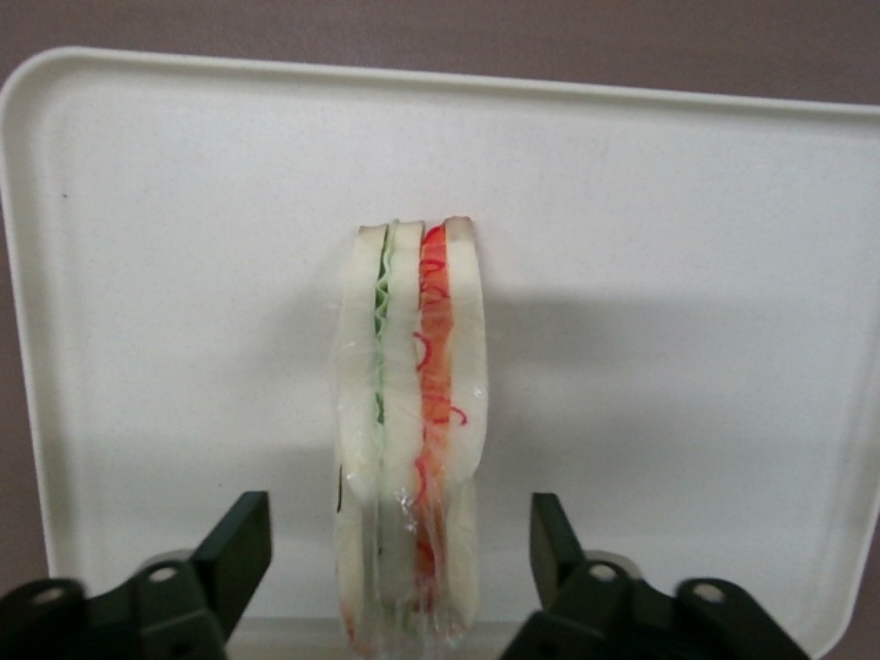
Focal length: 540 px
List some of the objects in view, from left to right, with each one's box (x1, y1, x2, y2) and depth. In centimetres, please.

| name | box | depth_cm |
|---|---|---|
| white tray | [0, 50, 880, 659] | 23.1 |
| wrapped sandwich | [336, 217, 488, 659] | 16.3 |

